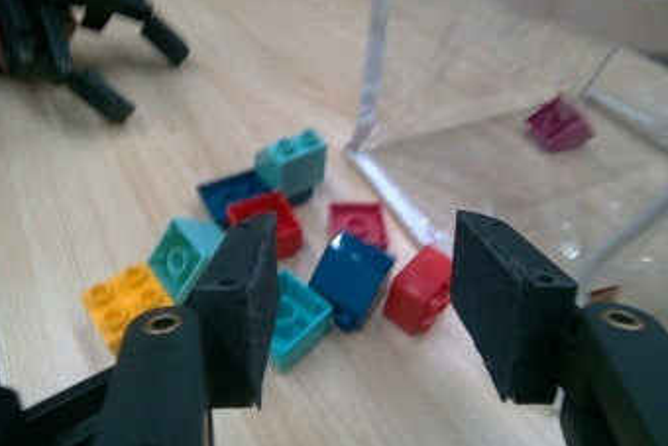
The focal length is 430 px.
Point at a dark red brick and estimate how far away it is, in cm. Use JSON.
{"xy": [560, 126], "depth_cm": 32.4}
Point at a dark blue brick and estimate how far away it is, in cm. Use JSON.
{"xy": [354, 278], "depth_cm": 20.3}
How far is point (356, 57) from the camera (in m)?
0.407
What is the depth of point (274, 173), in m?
0.243
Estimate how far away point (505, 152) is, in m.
0.320
